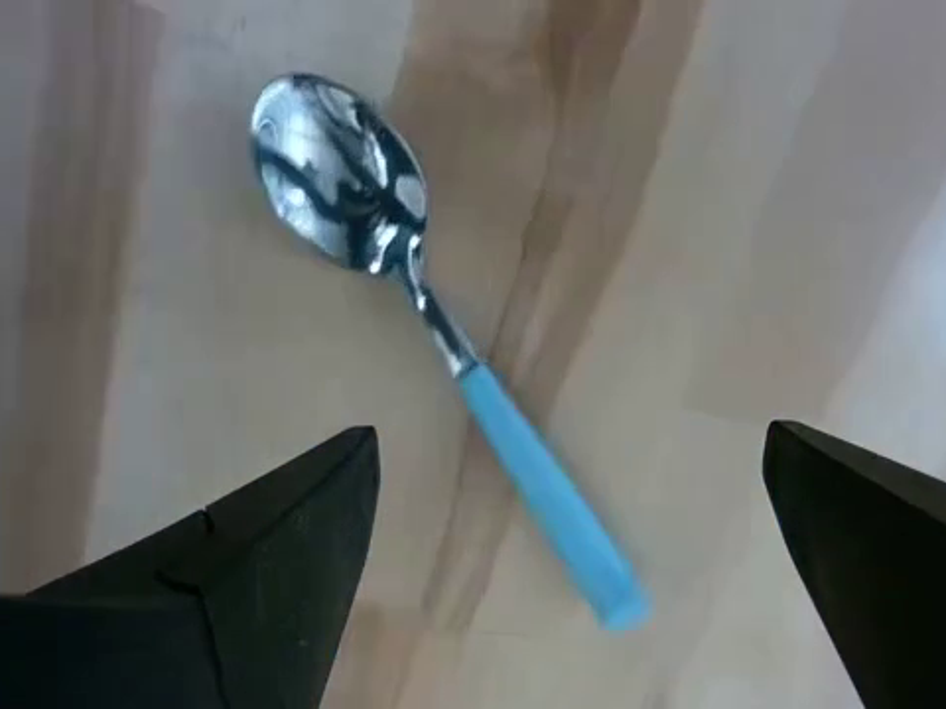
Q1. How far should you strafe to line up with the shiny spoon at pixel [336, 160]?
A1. 1.9 in left

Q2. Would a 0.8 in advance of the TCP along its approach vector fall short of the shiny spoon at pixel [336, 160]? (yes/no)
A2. yes

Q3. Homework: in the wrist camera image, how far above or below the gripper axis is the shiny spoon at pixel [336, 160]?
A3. 1.8 in up

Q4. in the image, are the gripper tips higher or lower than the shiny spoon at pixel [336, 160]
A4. lower

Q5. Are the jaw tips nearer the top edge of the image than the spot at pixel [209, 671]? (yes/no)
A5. yes

